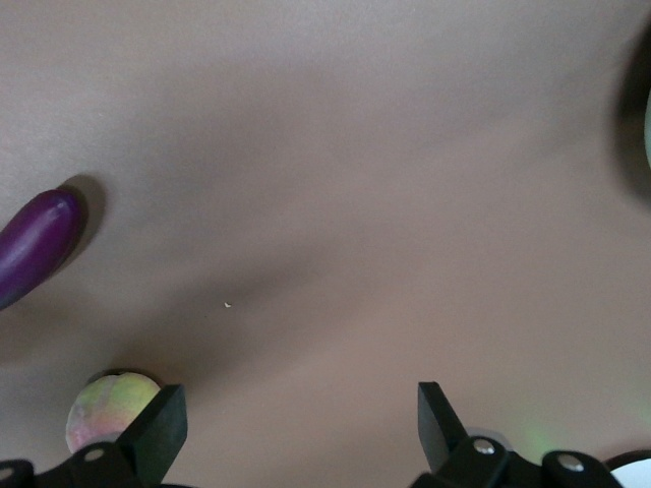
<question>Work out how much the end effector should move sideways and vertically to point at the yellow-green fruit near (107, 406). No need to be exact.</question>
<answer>left 17 cm, down 9 cm</answer>
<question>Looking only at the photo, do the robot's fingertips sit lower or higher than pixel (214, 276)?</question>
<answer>lower</answer>
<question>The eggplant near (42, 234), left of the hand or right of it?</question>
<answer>left</answer>
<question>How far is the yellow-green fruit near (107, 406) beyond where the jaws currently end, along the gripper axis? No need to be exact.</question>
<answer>15 cm</answer>
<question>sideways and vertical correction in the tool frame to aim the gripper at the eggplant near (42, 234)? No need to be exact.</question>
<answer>left 18 cm, up 6 cm</answer>
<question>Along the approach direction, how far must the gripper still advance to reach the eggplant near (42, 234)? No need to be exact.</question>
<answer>11 cm</answer>
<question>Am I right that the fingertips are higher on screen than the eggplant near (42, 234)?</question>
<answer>no</answer>
